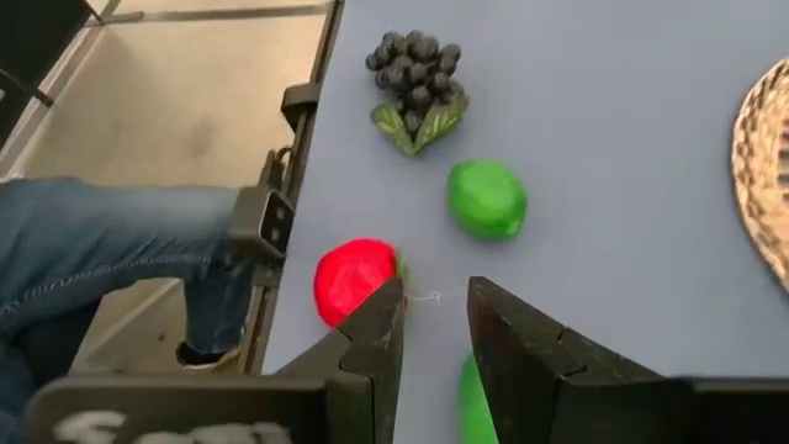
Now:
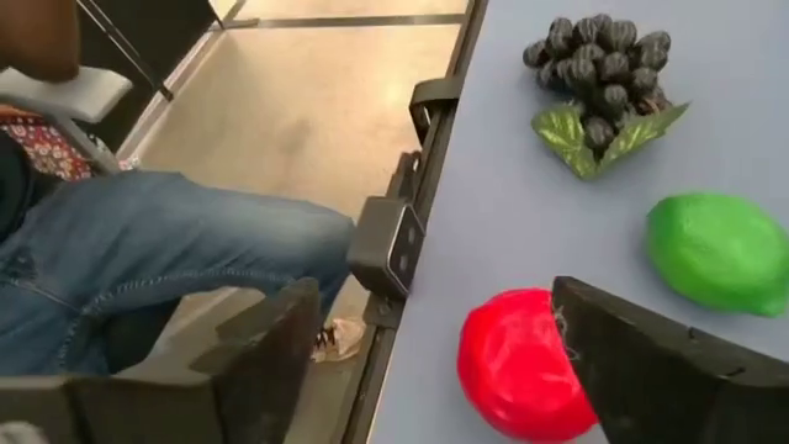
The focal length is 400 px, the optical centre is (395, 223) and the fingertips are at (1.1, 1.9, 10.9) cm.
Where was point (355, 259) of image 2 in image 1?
[235, 235]
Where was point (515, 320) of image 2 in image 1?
[345, 259]
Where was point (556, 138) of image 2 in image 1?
[388, 128]
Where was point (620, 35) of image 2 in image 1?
[422, 49]
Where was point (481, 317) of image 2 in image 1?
[326, 261]
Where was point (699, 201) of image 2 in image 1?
[470, 166]
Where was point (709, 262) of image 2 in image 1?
[474, 206]
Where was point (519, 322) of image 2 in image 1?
[348, 260]
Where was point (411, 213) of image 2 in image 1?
[277, 196]
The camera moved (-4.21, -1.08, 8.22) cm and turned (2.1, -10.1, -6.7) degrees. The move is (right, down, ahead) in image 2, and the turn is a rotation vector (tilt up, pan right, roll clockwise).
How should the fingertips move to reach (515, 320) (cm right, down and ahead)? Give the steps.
In image 1: (345, 259)
Lens distortion: small
Corrected for the turn = (345, 259) rotated by (-2.1, 10.1, 6.7) degrees = (411, 272)
Shift in x = 411 - 515 = -104 px
Pixels from centre = 411 - 395 = 16 px
Depth = (focal length * move right - pixels from centre * move ahead) / shift = (400 * (-4.21) - 16 * 8.22) / (-104) = (-1684 - 131.52) / (-104) = -1815.52 / (-104) = 17.5 cm
Right of the camera = (x - centre x) * depth / focal length = (515 - 395) * 17.5 / 400 = 5.2 cm
Down from the camera = (y - centre y) * depth / focal length = (320 - 223) * 17.5 / 400 = 4.2 cm
From the fingertips = (right, down, depth) - fingertips = (5.2, 4.2, 17.5) - (1.1, 1.9, 10.9) = (4.1, 2.3, 6.6) cm
Between the fingers? no
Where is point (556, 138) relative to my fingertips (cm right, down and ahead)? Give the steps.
In image 1: (388, 128)
Lens distortion: small
Corrected for the turn = (388, 128) rotated by (-2.1, 10.1, 6.7) degrees = (469, 146)
Shift in x = 469 - 556 = -87 px
Pixels from centre = 469 - 395 = 74 px
Depth = (focal length * move right - pixels from centre * move ahead) / shift = (400 * (-4.21) - 74 * 8.22) / (-87) = (-1684 - 608.28) / (-87) = -2292.28 / (-87) = 26.3 cm
Right of the camera = (x - centre x) * depth / focal length = (556 - 395) * 26.3 / 400 = 10.6 cm
Down from the camera = (y - centre y) * depth / focal length = (138 - 223) * 26.3 / 400 = -5.6 cm
From the fingertips = (right, down, depth) - fingertips = (10.6, -5.6, 26.3) - (1.1, 1.9, 10.9) = (9.5, -7.5, 15.4) cm
Between the fingers? no
